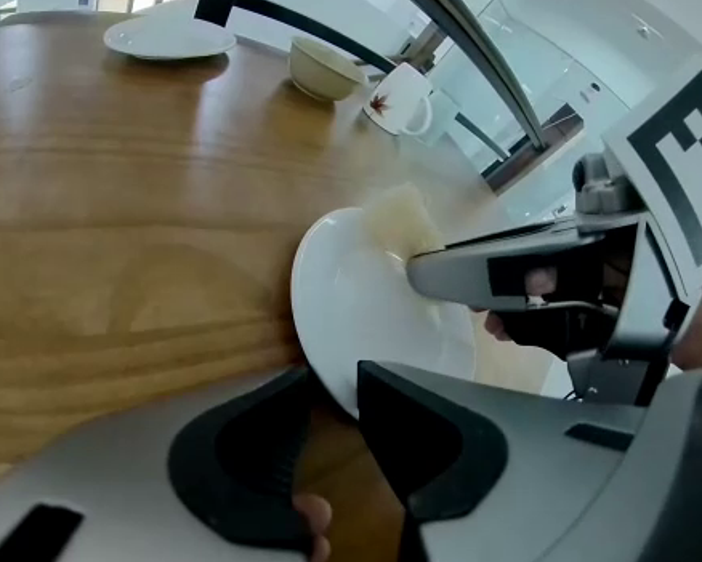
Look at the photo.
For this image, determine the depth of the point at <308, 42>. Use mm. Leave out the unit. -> 222
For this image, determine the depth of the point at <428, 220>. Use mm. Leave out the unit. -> 160
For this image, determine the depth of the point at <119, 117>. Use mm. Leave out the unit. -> 96
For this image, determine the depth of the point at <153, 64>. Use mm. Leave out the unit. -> 126
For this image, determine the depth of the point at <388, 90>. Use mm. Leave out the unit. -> 285
